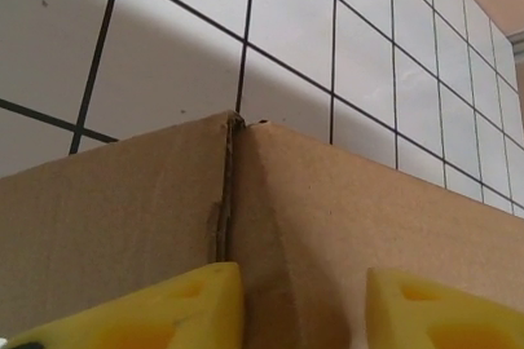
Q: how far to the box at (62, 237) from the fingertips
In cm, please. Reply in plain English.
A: The Euclidean distance from the gripper fingertips to the box at (62, 237) is 8.0 centimetres.
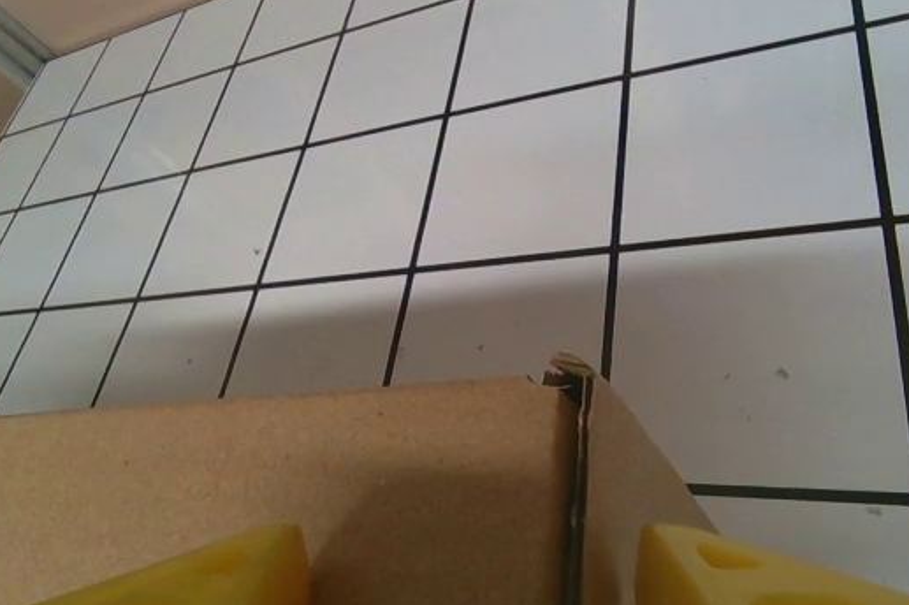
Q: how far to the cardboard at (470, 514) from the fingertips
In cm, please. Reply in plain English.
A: The Euclidean distance from the gripper fingertips to the cardboard at (470, 514) is 0.9 centimetres.
